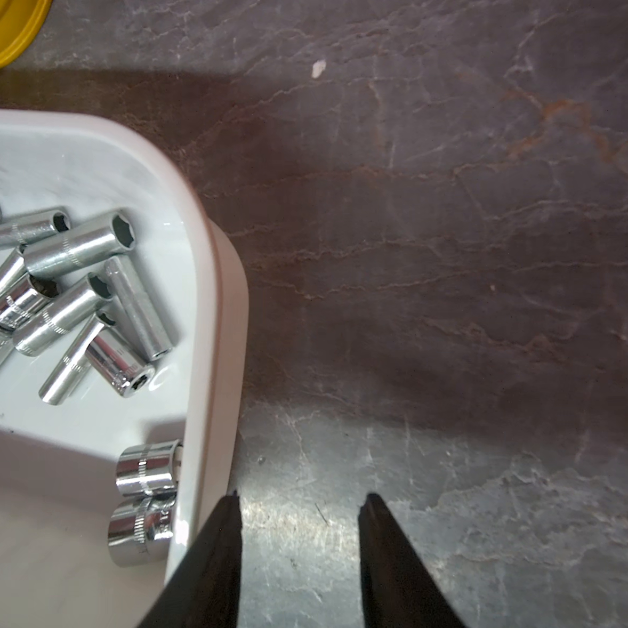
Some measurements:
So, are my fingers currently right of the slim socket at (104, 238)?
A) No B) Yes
B) Yes
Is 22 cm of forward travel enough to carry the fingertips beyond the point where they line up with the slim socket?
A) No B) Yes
B) Yes
